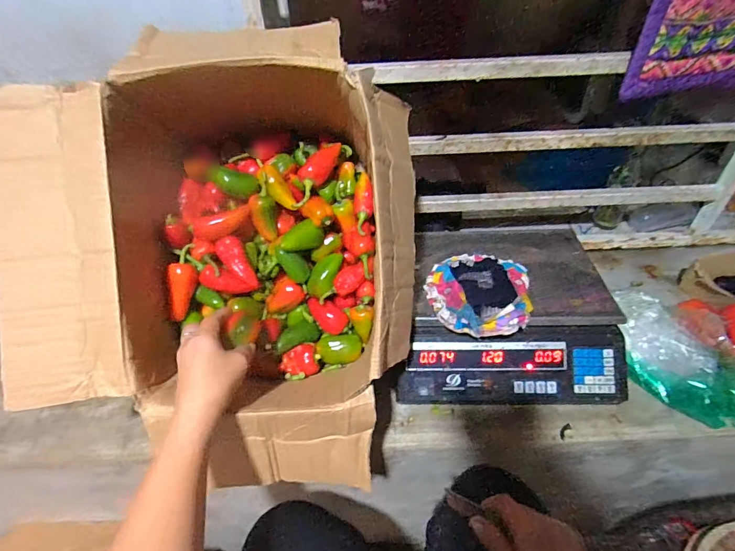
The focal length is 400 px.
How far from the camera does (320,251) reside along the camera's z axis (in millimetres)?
581

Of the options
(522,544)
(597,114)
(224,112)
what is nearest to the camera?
(522,544)

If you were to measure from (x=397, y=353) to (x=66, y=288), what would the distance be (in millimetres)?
369

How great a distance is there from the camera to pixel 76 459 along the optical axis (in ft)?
1.76

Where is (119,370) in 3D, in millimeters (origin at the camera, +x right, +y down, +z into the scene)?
(-259, 99, 415)

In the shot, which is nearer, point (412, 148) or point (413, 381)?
point (413, 381)

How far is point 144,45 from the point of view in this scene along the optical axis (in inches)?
18.61

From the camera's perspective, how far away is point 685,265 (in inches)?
32.03

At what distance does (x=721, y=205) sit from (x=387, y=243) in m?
0.78

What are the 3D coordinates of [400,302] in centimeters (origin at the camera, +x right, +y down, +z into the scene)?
(3.9, 3.2, 47.6)

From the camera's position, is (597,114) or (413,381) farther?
(597,114)

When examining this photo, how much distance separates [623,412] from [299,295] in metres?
0.50

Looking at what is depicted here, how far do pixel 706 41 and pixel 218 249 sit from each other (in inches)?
30.28

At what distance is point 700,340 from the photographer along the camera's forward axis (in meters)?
0.60

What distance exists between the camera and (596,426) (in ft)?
1.89

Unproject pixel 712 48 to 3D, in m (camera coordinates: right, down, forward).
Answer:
(0.517, -0.341, 0.594)

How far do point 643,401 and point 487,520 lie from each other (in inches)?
13.72

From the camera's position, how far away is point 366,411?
0.43 metres

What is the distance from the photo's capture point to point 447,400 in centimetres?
59.0

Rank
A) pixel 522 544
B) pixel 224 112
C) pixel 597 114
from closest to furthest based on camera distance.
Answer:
pixel 522 544
pixel 224 112
pixel 597 114

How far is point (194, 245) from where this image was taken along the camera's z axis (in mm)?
545

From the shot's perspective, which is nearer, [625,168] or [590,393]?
[590,393]

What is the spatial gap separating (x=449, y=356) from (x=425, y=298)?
94 millimetres
